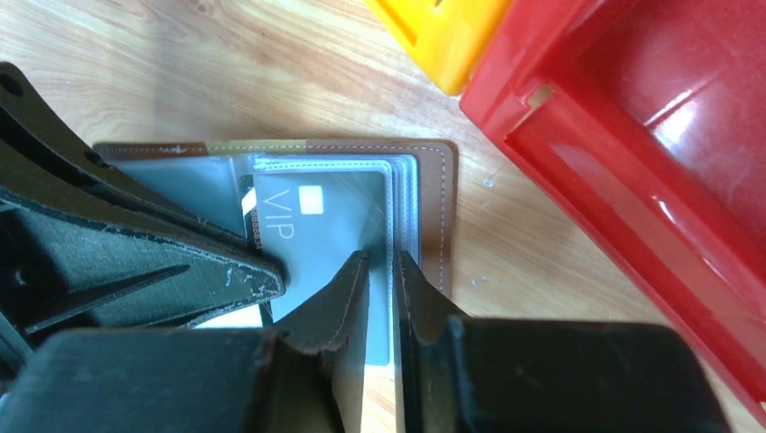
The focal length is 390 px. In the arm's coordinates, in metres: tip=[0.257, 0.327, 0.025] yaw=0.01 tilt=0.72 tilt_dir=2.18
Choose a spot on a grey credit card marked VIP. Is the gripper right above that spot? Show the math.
Grey credit card marked VIP: at (320, 216)
Where the gripper would land: (382, 246)
Offset right in the picture ≈ -0.018 m
Offset up in the picture ≈ 0.016 m
Picture right, in the arm's axes = (cos(yaw), sin(yaw)) = (cos(0.01), sin(0.01)) = (1.000, 0.010)
Picture up, in the arm's axes = (-sin(yaw), cos(yaw)) = (-0.010, 1.000)
Move = offset right × picture right + offset up × picture up = -0.018 × (1.000, 0.010) + 0.016 × (-0.010, 1.000) = (-0.018, 0.016) m
Goal = tip + move = (0.257, 0.327) + (-0.018, 0.016) = (0.239, 0.343) m
Length of the move = √((-0.018)² + 0.016²) = 0.024 m
Lined up (within 0.02 m)? 0.024 ≥ 0.02, so no
